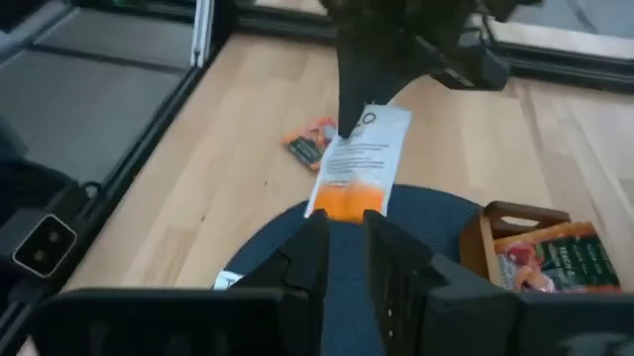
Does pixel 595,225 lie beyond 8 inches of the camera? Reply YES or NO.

YES

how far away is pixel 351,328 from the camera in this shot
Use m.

0.271 meters

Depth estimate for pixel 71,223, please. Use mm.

291 millimeters

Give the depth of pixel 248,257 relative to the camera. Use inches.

11.9 inches

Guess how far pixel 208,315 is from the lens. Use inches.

1.3 inches

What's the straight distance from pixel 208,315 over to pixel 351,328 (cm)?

26.6 centimeters

